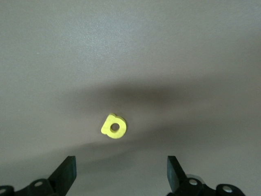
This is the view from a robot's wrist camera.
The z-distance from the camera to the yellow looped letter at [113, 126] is 18.2 cm.
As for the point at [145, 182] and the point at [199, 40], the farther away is the point at [145, 182].
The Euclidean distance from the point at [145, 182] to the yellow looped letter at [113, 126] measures 8.7 cm.
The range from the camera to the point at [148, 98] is 17.8 cm.
